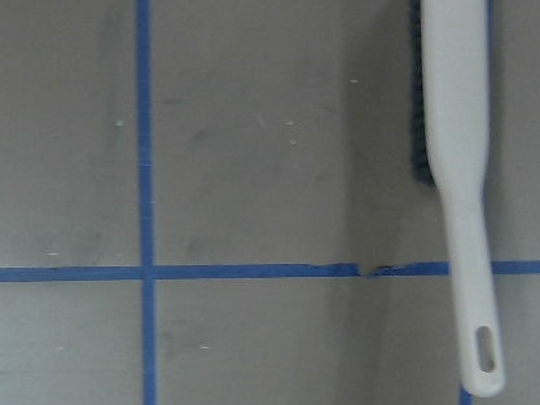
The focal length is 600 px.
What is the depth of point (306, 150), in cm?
42.5
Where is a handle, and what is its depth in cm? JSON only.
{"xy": [473, 290], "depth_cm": 37.0}
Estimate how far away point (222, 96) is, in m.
0.418
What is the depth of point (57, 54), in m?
0.410
